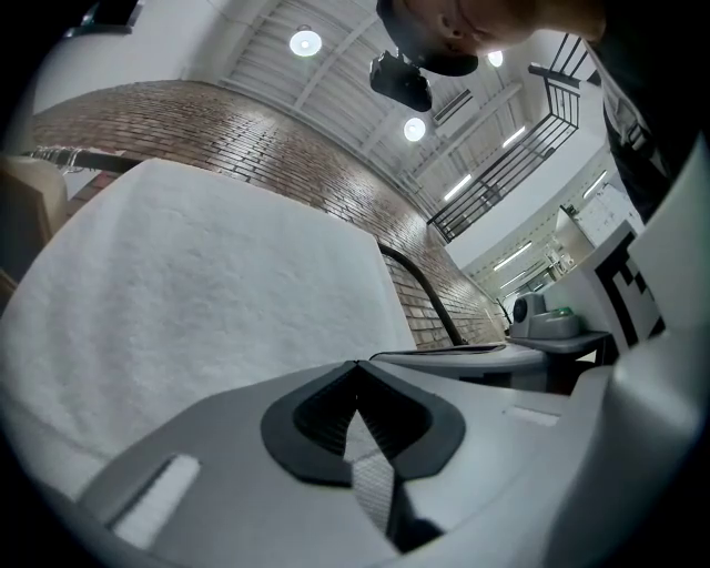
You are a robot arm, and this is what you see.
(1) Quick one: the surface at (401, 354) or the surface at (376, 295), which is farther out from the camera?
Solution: the surface at (376, 295)
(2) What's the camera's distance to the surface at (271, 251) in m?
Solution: 0.167 metres
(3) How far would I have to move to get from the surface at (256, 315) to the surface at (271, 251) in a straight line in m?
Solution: 0.076 metres
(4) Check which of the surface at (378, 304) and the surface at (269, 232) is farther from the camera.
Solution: the surface at (378, 304)
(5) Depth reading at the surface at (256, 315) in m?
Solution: 0.123 metres
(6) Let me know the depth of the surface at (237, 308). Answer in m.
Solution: 0.115 metres
